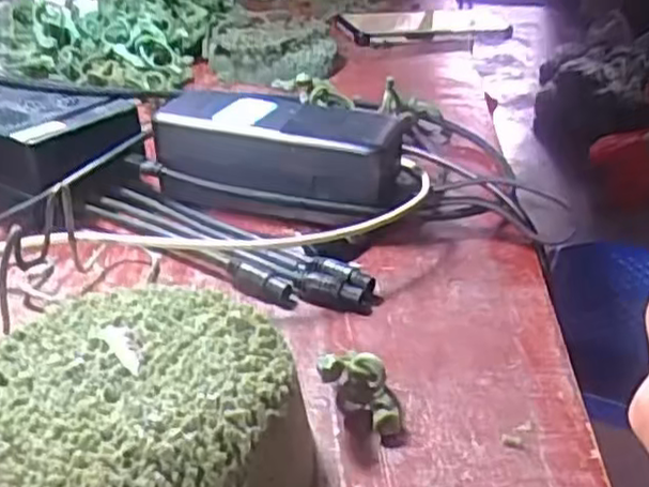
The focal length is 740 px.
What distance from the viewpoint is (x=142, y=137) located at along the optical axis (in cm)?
42.9

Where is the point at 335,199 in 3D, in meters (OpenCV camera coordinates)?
(0.006, -0.022, 0.382)

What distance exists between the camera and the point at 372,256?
0.378m

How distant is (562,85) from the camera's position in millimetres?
2304

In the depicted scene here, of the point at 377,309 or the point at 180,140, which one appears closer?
the point at 377,309

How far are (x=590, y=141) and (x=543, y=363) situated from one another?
1.973 m

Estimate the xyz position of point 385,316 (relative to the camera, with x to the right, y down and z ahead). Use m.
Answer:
(0.028, 0.033, 0.332)

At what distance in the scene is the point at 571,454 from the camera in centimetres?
25.8

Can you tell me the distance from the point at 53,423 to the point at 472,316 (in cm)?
19.0

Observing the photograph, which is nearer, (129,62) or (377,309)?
(377,309)

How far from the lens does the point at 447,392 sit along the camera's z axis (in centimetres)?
28.8

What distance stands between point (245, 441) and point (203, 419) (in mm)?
14

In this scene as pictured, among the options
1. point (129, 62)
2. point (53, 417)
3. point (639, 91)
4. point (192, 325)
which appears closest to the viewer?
point (53, 417)

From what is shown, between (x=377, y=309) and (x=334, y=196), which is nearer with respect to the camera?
(x=377, y=309)

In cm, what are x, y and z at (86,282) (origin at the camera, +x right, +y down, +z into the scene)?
(-11.3, 1.9, 35.7)

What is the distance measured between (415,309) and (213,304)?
0.111m

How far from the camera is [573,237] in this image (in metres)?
1.913

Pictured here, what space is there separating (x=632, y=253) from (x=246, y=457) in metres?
0.836

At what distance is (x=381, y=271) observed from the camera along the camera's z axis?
0.367 metres

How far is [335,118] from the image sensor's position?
0.408 m

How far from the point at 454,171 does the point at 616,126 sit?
187.1 cm

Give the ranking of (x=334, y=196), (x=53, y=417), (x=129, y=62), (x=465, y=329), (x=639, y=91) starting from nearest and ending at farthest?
(x=53, y=417) → (x=465, y=329) → (x=334, y=196) → (x=129, y=62) → (x=639, y=91)

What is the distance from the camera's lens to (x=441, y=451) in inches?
10.26
